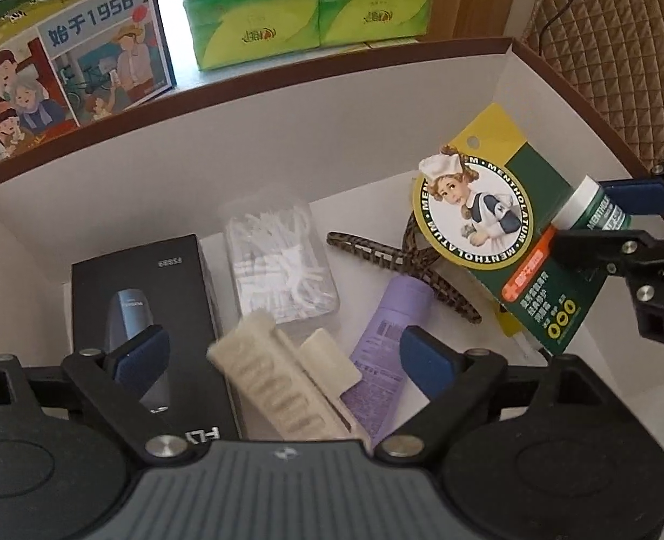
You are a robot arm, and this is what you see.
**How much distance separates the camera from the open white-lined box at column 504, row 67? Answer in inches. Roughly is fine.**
About 9 in.

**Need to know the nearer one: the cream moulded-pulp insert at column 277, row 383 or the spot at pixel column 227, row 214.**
The cream moulded-pulp insert at column 277, row 383 is closest.

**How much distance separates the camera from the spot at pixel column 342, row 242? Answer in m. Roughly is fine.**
Roughly 0.26 m.

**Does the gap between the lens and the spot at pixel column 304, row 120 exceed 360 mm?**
Nope

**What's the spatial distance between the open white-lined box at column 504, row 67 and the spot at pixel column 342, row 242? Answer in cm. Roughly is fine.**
Estimated: 17 cm.

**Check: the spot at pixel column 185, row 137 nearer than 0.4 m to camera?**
Yep

